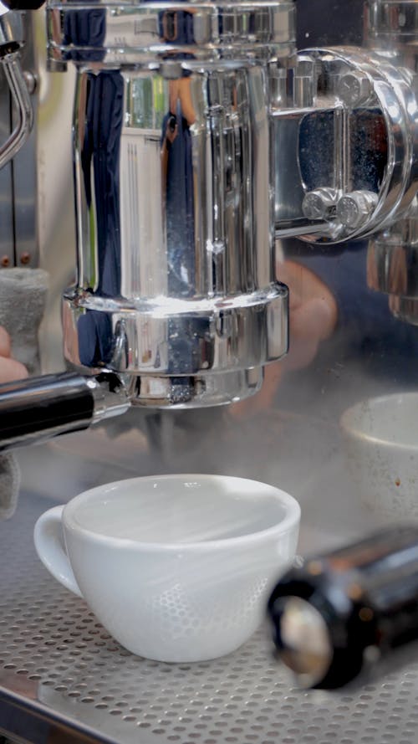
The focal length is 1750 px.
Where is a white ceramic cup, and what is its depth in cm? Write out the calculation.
Pixel: (172, 560)
Edges: (39, 555), (290, 560)
Apparent size = √((290 − 39)² + (560 − 555)²) = 251 px
True size ≈ 9.1 cm
Distance = focal length × true size ÷ apparent size = 1750 × 9.1 ÷ 251 = 63.4 cm
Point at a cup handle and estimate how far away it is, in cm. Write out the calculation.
Pixel: (54, 548)
Edges: (45, 511), (77, 596)
Apparent size = √((77 − 45)² + (596 − 511)²) = 91 px
True size ≈ 3.5 cm
Distance = focal length × true size ÷ apparent size = 1750 × 3.5 ÷ 91 = 67.3 cm
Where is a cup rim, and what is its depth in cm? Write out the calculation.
Pixel: (186, 546)
Edges: (63, 518), (298, 518)
Apparent size = 298 − 63 = 235 px
True size ≈ 8.5 cm
Distance = focal length × true size ÷ apparent size = 1750 × 8.5 ÷ 235 = 63.3 cm
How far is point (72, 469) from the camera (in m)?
0.859
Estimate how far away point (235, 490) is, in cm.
68.4
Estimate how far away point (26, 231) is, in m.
0.834
